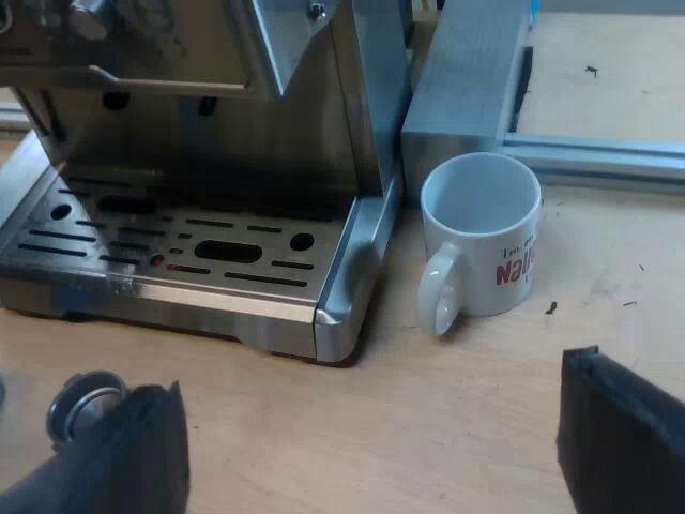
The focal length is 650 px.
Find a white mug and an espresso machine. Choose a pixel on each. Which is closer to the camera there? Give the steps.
White mug: at (482, 198), depth ≈ 49.5 cm
Espresso machine: at (203, 181), depth ≈ 56.1 cm
Comparison: 49.5 < 56.1
Closer to the camera: white mug
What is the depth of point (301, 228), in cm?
51.0
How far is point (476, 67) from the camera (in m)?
0.56
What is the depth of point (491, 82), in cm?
54.9
